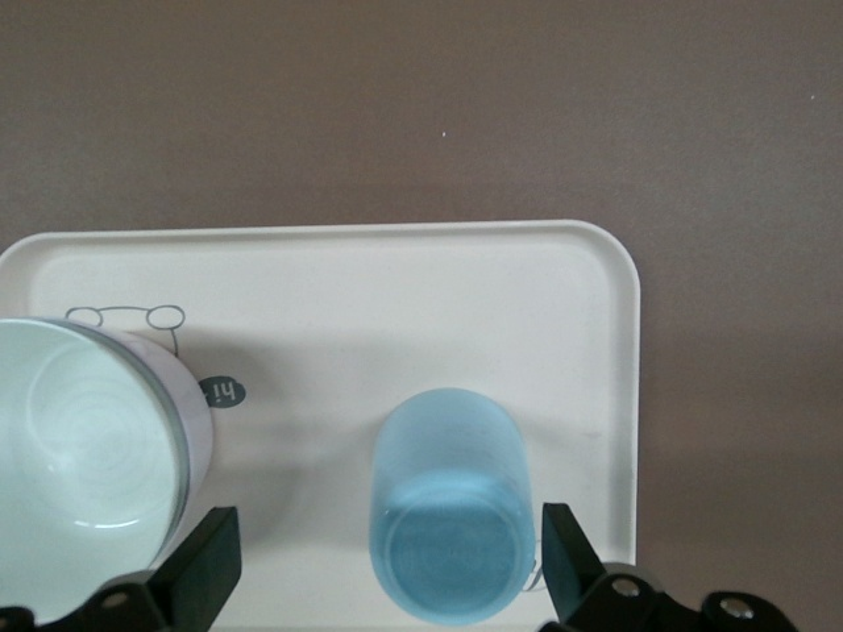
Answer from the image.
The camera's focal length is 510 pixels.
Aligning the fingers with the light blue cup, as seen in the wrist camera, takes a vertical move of two millimetres down.
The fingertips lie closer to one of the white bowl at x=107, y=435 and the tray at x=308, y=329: the tray.
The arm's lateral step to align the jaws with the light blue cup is eighteen millimetres to the right.
